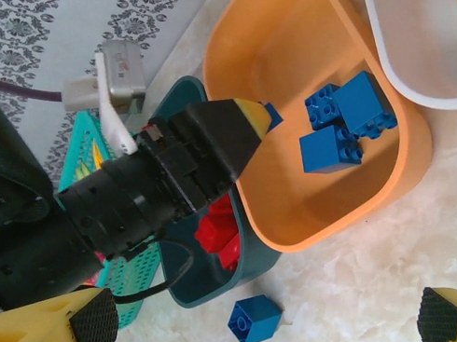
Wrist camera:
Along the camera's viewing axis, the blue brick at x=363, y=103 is 0.279 m out.
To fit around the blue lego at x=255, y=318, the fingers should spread 0.056 m.
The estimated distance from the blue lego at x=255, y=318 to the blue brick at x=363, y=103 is 0.224 m.
